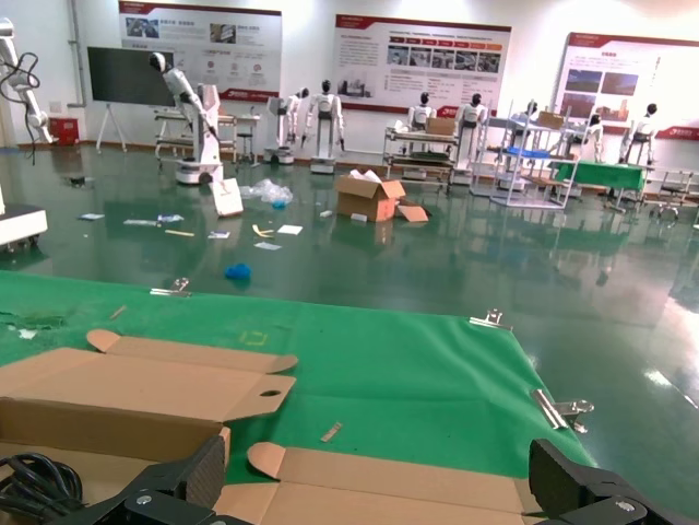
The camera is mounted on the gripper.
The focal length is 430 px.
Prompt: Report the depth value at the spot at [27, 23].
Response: 6.01 m

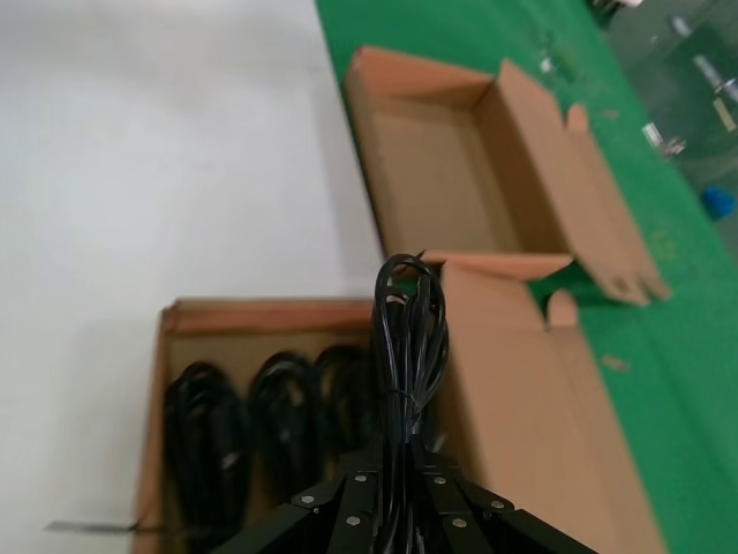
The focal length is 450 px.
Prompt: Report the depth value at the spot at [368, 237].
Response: 0.41 m

